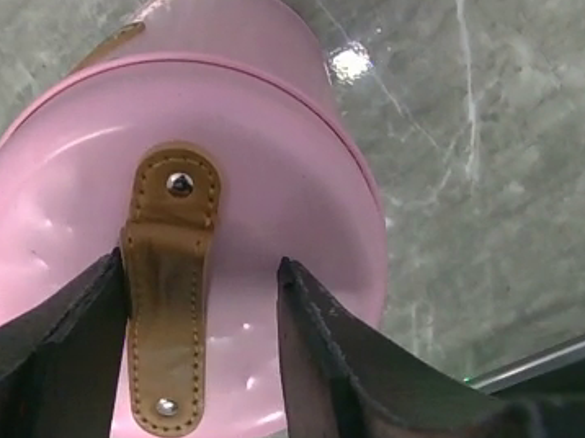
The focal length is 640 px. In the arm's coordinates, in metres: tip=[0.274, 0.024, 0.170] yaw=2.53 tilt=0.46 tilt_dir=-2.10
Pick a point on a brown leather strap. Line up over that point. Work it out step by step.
Brown leather strap: pixel (170, 227)
Spot straight below the gripper: (202, 271)
Gap right in the image ≈ -0.006 m
Gap up in the image ≈ 0.014 m
Image right, in the arm's axes = (cos(yaw), sin(yaw)) = (cos(2.53), sin(2.53)) = (-0.819, 0.574)
Image up, in the arm's axes = (-sin(yaw), cos(yaw)) = (-0.574, -0.819)
Move = gap right * image right + gap up * image up = -0.006 * (-0.819, 0.574) + 0.014 * (-0.574, -0.819) = (-0.003, -0.015) m
Target = tip + move = (0.274, 0.024) + (-0.003, -0.015) = (0.271, 0.009) m
Distance to move = sqrt((-0.003)^2 + (-0.015)^2) = 0.015 m
Lined up before moving (within 0.02 m)? 0.015 < 0.02, so yes
